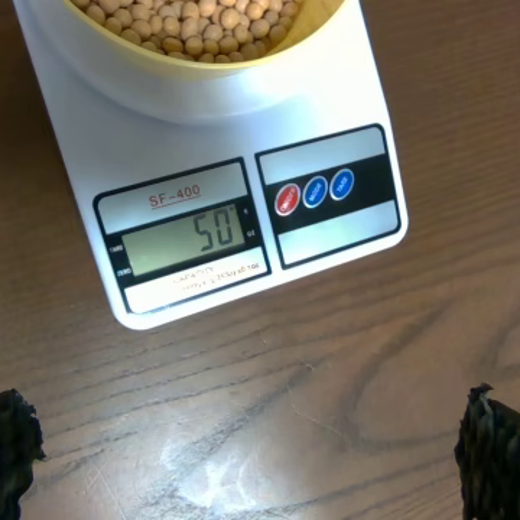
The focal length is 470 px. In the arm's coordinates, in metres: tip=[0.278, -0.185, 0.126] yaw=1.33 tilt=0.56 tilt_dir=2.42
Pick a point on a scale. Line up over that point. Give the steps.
Scale: at (234, 202)
Spot straight below the gripper: (171, 339)
Gap right in the picture ≈ 0.025 m
Gap up in the picture ≈ 0.064 m
Picture right, in the arm's axes = (cos(yaw), sin(yaw)) = (cos(1.33), sin(1.33)) = (0.238, 0.971)
Picture up, in the arm's axes = (-sin(yaw), cos(yaw)) = (-0.971, 0.238)
Move = gap right × picture right + gap up × picture up = 0.025 × (0.238, 0.971) + 0.064 × (-0.971, 0.238) = (-0.056, 0.040) m
Target = tip + move = (0.278, -0.185) + (-0.056, 0.040) = (0.222, -0.145) m
Length of the move = √((-0.056)² + 0.040²) = 0.069 m
Already lined up (within 0.02 m)? 0.069 ≥ 0.02, so no
